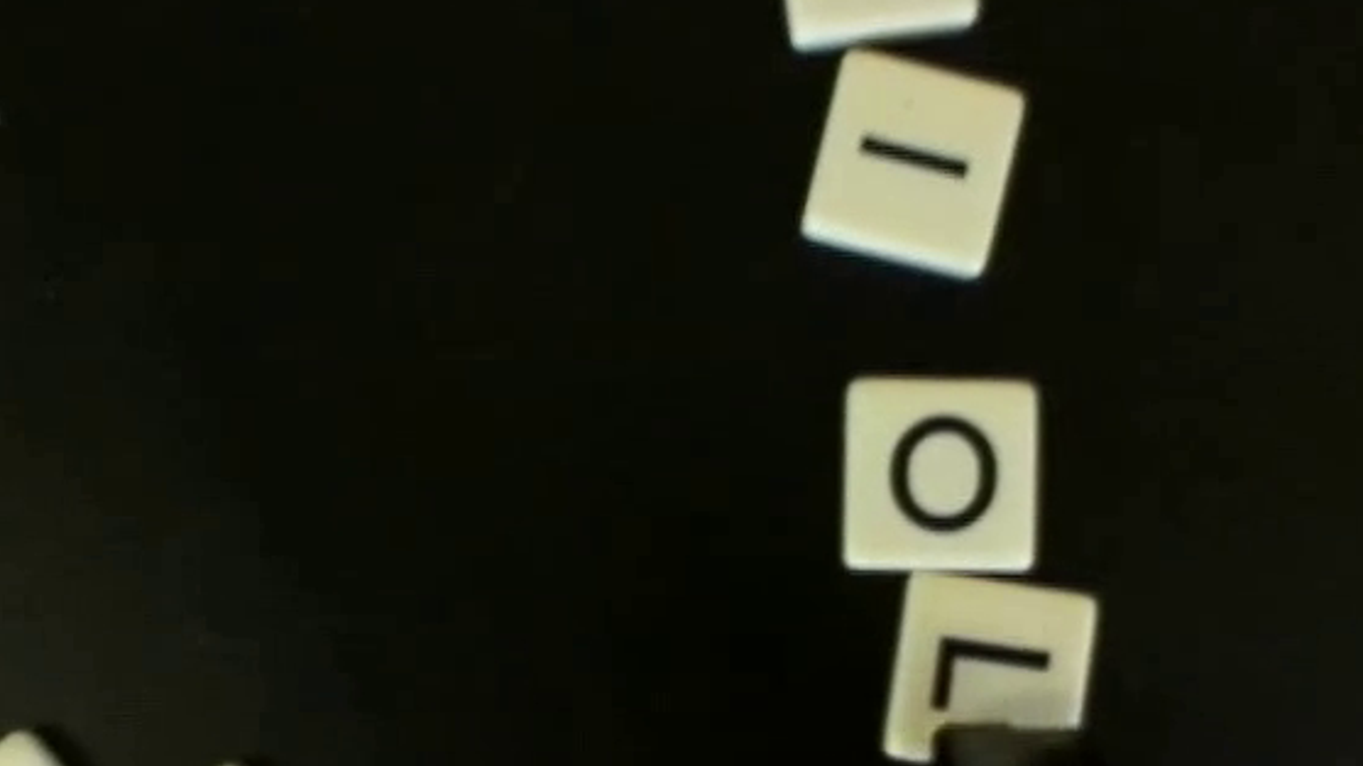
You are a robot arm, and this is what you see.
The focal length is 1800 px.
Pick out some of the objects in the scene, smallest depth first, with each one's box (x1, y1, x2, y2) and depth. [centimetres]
white letter tile: [803, 51, 1025, 279]; 17.5 cm
white letter tile: [842, 377, 1040, 573]; 17.5 cm
white letter tile: [886, 575, 1099, 764]; 17.6 cm

